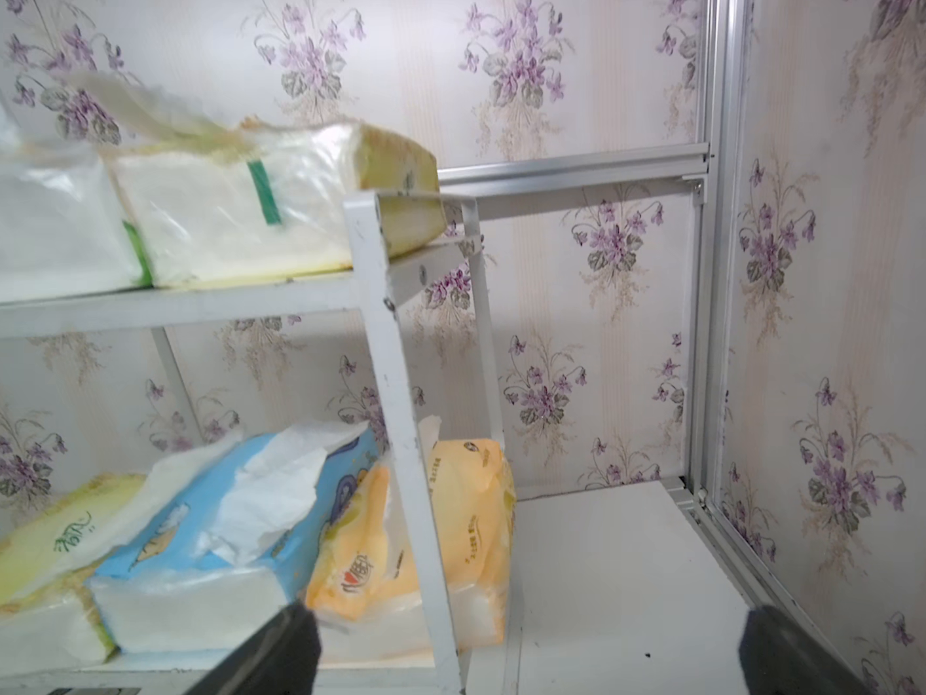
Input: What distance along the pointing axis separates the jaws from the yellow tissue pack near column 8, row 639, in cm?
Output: 8.1 cm or so.
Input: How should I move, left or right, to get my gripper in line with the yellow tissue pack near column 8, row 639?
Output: It's left for the yellow tissue pack near column 8, row 639.
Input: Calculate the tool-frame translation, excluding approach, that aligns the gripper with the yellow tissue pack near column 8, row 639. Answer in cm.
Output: You'd move 26.4 cm to the left and 12.5 cm down.
